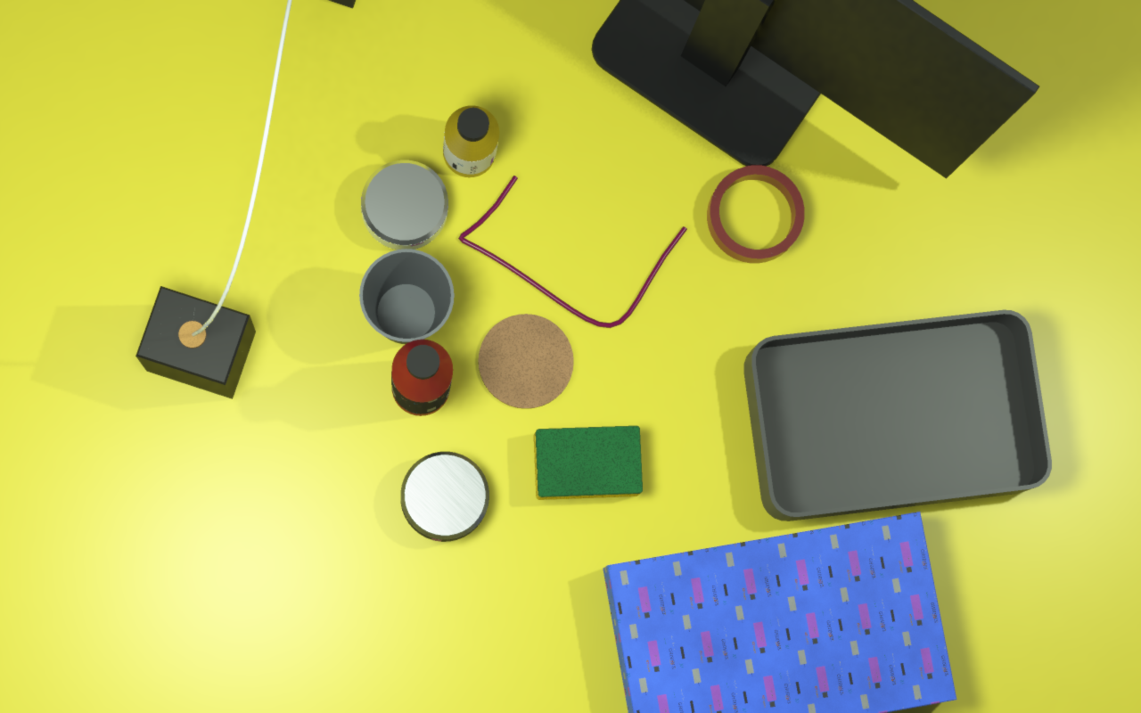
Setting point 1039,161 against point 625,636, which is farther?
point 1039,161

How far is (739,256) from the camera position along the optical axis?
230.0cm

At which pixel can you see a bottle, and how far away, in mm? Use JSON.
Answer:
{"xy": [471, 141], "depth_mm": 2209}

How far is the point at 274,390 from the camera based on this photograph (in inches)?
89.11

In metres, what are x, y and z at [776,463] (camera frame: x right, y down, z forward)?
(0.203, 0.105, 2.287)

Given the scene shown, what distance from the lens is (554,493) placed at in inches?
87.88

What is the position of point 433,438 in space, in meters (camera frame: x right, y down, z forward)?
(-0.133, 0.079, 2.268)

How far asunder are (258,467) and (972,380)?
2.326ft

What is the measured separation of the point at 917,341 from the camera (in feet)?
7.599

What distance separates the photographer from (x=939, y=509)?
7.531 feet

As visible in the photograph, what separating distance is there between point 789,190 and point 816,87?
4.34 inches

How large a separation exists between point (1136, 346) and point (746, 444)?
0.408m

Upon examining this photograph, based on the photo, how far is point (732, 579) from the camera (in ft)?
7.277

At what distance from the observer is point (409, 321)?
2280 millimetres

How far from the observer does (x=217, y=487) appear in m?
2.245

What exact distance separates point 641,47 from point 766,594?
0.561 m
